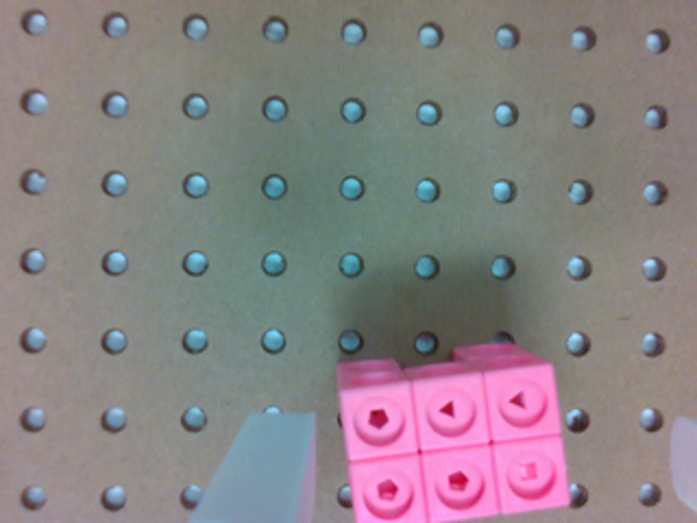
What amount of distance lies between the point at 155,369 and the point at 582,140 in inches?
6.24

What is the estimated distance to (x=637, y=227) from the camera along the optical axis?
22.4cm

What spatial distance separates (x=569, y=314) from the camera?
223mm

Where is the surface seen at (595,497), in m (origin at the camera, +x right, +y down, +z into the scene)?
(0.082, 0.079, 0.225)

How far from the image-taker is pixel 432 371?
0.624 ft

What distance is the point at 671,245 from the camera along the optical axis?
0.737 ft

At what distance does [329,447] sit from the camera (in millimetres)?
220

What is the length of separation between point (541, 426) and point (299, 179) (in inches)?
4.13

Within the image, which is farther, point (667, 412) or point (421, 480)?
point (667, 412)

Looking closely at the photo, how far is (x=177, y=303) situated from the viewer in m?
0.22

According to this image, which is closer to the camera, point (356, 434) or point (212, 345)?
point (356, 434)

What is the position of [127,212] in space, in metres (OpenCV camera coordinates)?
(-0.071, -0.015, 0.215)

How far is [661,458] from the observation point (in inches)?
8.89

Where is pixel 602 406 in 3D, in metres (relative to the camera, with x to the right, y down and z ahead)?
(0.084, 0.049, 0.224)

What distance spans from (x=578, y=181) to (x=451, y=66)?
57 millimetres

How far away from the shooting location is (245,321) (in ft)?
0.71

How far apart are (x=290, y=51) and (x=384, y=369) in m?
0.11

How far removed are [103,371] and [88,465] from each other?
0.03 meters

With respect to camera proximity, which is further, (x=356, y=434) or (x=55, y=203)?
(x=55, y=203)

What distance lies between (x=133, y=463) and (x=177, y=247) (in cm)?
7.1

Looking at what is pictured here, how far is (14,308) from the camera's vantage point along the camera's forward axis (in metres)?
0.21
